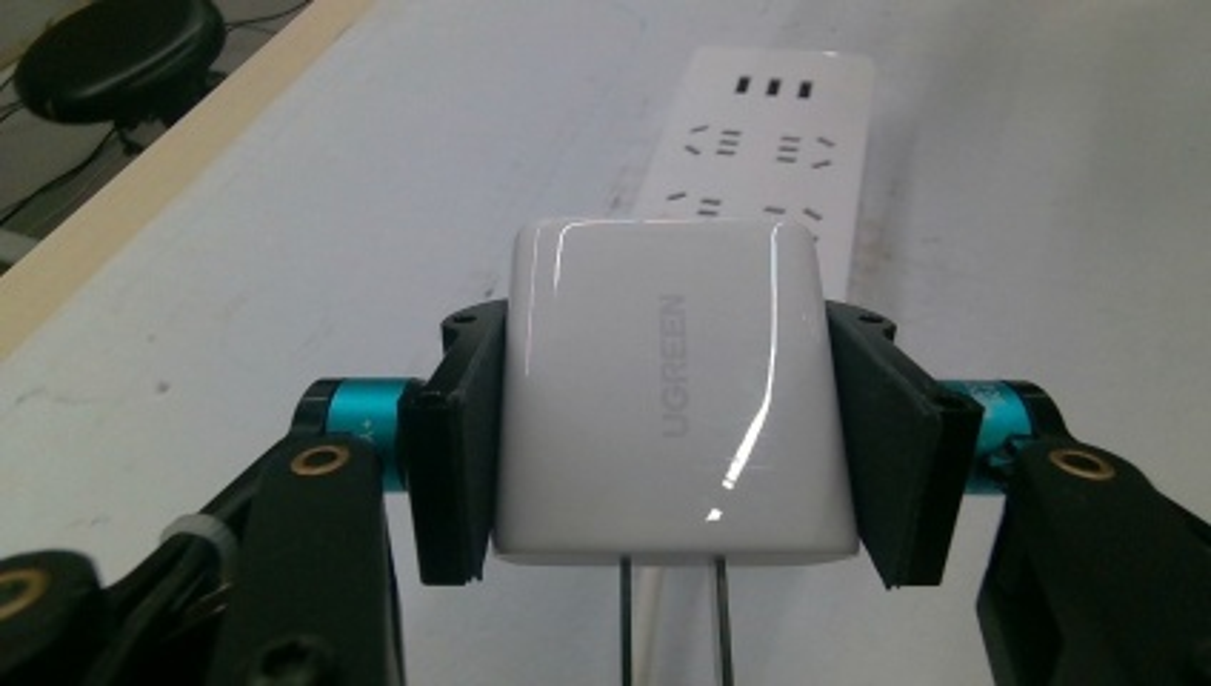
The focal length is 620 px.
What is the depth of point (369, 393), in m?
0.084
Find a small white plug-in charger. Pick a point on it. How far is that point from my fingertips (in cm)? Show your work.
Where the fingertips would meet: pixel (658, 384), depth ≈ 11.4 cm
Small white plug-in charger: pixel (675, 450), depth ≈ 8.7 cm
Forward = object depth − fingertip depth = 8.7 − 11.4 = -2.7 cm
Right of the fingertips ≈ 0.0 cm
Down from the fingertips ≈ 0.8 cm
Straight-line distance = √(forward² + right² + down²) = √((-2.7)² + 0.0² + 0.8²) = 2.8 cm
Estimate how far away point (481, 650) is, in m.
0.194
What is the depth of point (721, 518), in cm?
8.4
